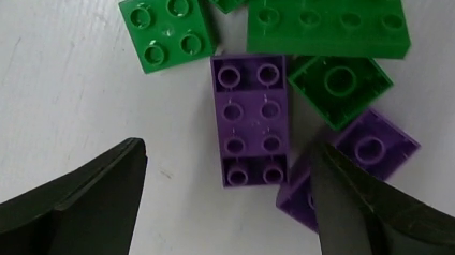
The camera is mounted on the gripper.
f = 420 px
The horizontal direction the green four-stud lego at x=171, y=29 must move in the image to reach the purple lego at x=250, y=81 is right.
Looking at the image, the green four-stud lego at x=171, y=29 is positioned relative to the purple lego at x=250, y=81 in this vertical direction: up.
